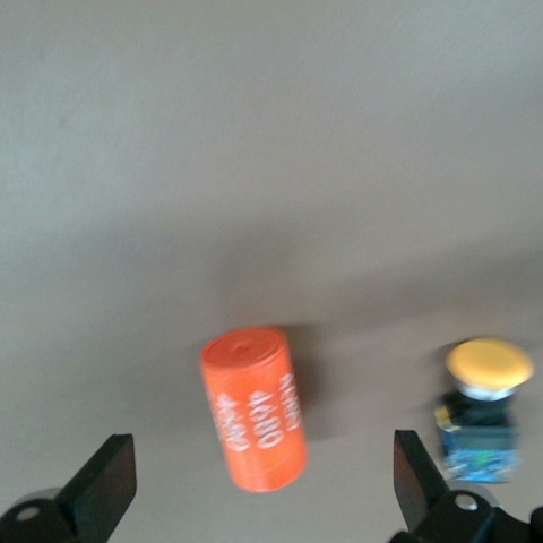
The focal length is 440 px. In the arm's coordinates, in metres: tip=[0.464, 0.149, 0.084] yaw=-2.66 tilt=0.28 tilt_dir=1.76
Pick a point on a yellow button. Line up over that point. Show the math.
Yellow button: pixel (485, 362)
Spot straight below the gripper: (284, 353)
Gap right in the picture ≈ 0.105 m
Gap up in the picture ≈ -0.009 m
Picture right, in the arm's axes = (cos(yaw), sin(yaw)) = (cos(-2.66), sin(-2.66)) = (-0.886, -0.463)
Picture up, in the arm's axes = (-sin(yaw), cos(yaw)) = (0.463, -0.886)
Move = gap right × picture right + gap up × picture up = 0.105 × (-0.886, -0.463) + (-0.009) × (0.463, -0.886) = (-0.097, -0.041) m
Goal = tip + move = (0.464, 0.149) + (-0.097, -0.041) = (0.367, 0.108) m
Length of the move = √((-0.097)² + (-0.041)²) = 0.105 m
Lined up before the move (within 0.02 m)? 0.105 ≥ 0.02, so no
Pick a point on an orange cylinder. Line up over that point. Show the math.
Orange cylinder: pixel (247, 368)
Spot straight below the gripper: (284, 353)
Gap right in the picture ≈ -0.017 m
Gap up in the picture ≈ -0.001 m
Picture right, in the arm's axes = (cos(yaw), sin(yaw)) = (cos(-2.66), sin(-2.66)) = (-0.886, -0.463)
Picture up, in the arm's axes = (-sin(yaw), cos(yaw)) = (0.463, -0.886)
Move = gap right × picture right + gap up × picture up = -0.017 × (-0.886, -0.463) + (-0.001) × (0.463, -0.886) = (0.015, 0.009) m
Goal = tip + move = (0.464, 0.149) + (0.015, 0.009) = (0.479, 0.158) m
Length of the move = √(0.015² + 0.009²) = 0.017 m
Lined up before the move (within 0.02 m)? 0.017 < 0.02, so yes
